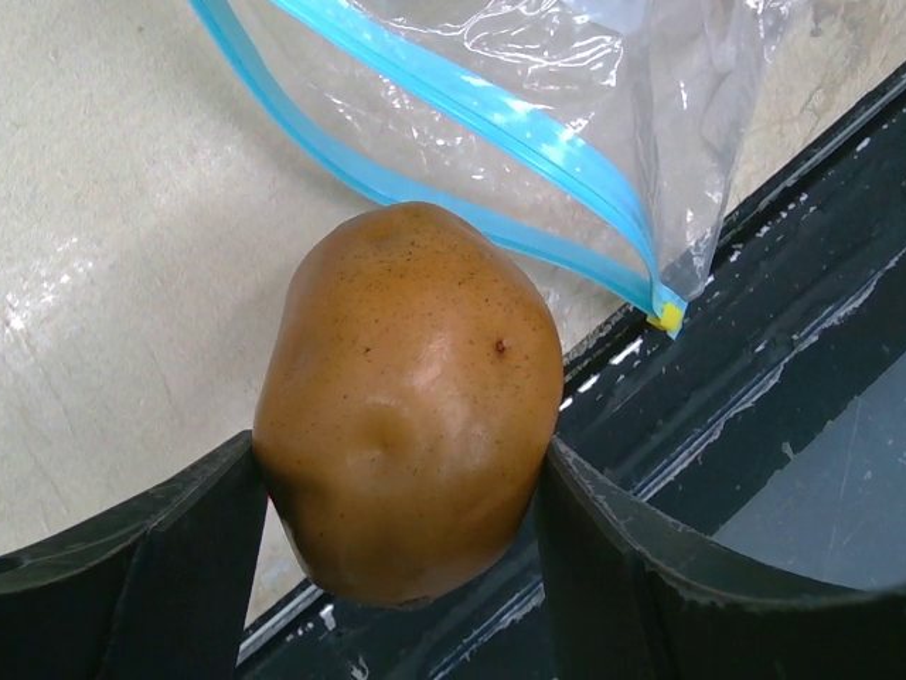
**Would the potato go between two walls 12 centimeters apart?**
yes

**How far into the scene is the potato, counting from the camera?**
11.4 centimeters

